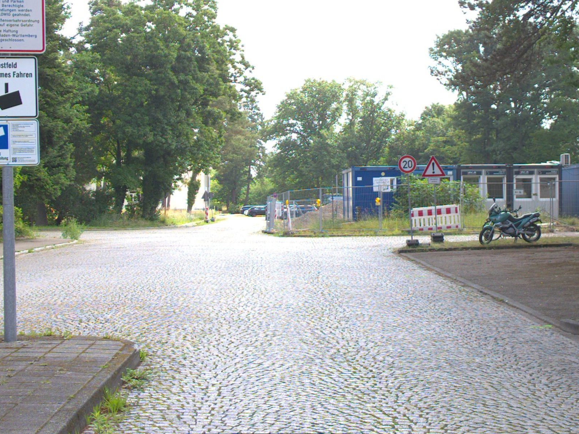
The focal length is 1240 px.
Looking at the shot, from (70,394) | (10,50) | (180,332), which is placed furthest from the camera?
(180,332)

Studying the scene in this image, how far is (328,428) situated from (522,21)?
32200mm

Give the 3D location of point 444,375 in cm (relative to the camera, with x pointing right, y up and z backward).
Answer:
(144, -146, -1150)

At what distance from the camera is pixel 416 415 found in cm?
936

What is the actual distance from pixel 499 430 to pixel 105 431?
276cm

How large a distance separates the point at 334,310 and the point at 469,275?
9.93 meters

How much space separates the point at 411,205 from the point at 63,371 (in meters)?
46.6

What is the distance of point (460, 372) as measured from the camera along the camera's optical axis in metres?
11.9

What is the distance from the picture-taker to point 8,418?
26.0 feet

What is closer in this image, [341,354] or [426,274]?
[341,354]

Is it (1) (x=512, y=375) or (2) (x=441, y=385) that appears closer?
(2) (x=441, y=385)

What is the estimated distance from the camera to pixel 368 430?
862 cm

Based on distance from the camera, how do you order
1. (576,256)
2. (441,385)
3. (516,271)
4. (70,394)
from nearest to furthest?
1. (70,394)
2. (441,385)
3. (516,271)
4. (576,256)

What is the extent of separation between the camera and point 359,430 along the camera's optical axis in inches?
340

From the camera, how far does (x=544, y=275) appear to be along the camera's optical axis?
26.0m

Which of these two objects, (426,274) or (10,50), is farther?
(426,274)

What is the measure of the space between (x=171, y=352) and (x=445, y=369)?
2.77m

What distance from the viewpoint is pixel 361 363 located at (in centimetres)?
1228

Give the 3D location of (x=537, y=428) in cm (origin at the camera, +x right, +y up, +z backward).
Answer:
(180, -152, -903)

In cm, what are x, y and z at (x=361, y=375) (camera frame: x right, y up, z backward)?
(66, -144, -1140)

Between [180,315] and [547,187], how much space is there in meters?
43.3

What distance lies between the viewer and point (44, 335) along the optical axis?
45.3 feet

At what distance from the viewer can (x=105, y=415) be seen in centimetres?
865
